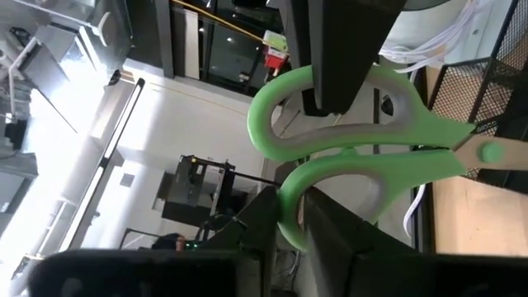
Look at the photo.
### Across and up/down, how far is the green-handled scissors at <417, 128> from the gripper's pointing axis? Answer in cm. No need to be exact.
Go 5 centimeters to the right and 3 centimeters up.

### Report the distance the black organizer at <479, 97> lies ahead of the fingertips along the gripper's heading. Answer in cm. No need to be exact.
It's 16 centimeters.

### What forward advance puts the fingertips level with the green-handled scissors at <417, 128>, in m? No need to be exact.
Estimated 0.01 meters.

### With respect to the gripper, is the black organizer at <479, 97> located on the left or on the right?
Right, that's it.

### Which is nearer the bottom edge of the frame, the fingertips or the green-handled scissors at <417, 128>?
The fingertips are closer to the bottom edge than the green-handled scissors at <417, 128>.

